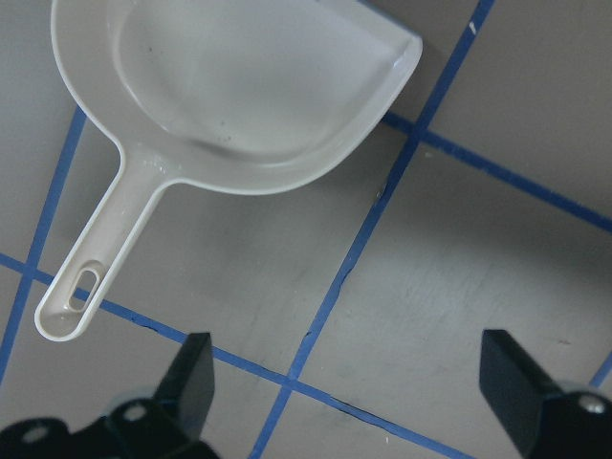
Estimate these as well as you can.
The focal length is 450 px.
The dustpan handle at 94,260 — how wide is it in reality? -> I'd put it at 3 cm.
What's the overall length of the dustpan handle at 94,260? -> It's 13 cm long.
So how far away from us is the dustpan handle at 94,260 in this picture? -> Estimated at 28 cm.
